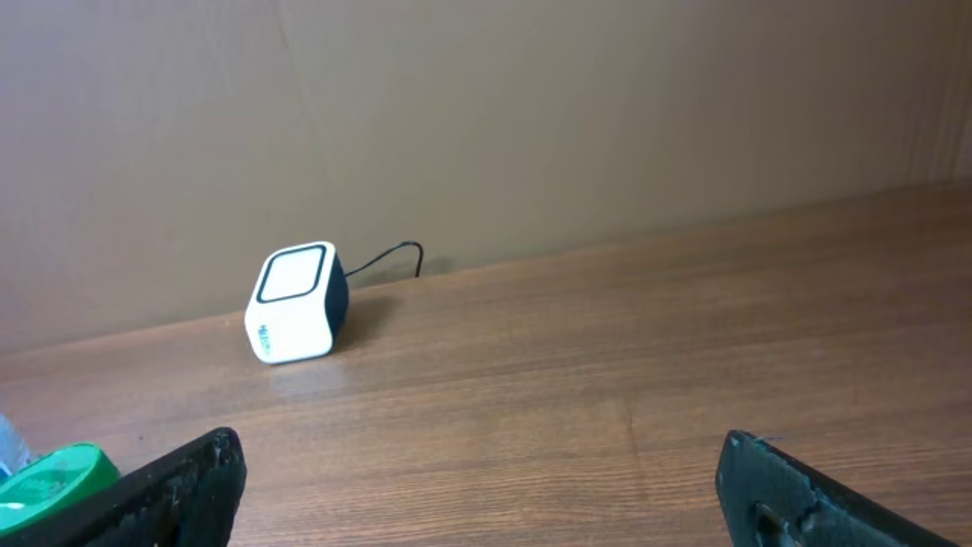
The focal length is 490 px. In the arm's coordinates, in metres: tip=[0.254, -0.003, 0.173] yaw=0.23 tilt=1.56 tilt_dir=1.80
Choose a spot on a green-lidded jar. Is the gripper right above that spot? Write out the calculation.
Green-lidded jar: pixel (76, 471)
Going straight down, the gripper lands: below the picture
Error right in the picture ≈ -0.272 m
Error up in the picture ≈ 0.141 m
Picture right, in the arm's axes = (cos(yaw), sin(yaw)) = (cos(0.23), sin(0.23)) = (0.974, 0.228)
Picture up, in the arm's axes = (-sin(yaw), cos(yaw)) = (-0.228, 0.974)
Move = error right × picture right + error up × picture up = -0.272 × (0.974, 0.228) + 0.141 × (-0.228, 0.974) = (-0.297, 0.075) m
Goal = tip + move = (0.254, -0.003) + (-0.297, 0.075) = (-0.043, 0.072) m
Length of the move = √((-0.297)² + 0.075²) = 0.306 m
Lined up (within 0.02 m)? 0.306 ≥ 0.02, so no
